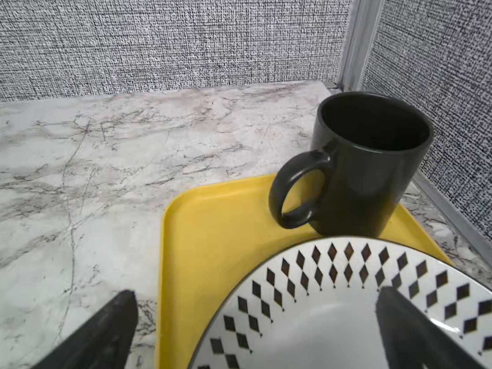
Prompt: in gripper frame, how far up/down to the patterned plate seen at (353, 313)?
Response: 7 cm down

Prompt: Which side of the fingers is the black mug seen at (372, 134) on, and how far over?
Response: 11 cm to the right

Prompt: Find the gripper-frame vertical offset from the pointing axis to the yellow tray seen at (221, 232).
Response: 6 cm down

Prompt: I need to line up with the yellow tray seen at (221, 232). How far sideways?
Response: 3 cm to the left

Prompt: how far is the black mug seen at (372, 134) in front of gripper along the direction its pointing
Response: 16 cm

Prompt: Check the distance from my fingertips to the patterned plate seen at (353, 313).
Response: 11 cm

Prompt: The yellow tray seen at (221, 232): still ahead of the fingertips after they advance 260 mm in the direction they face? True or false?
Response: false

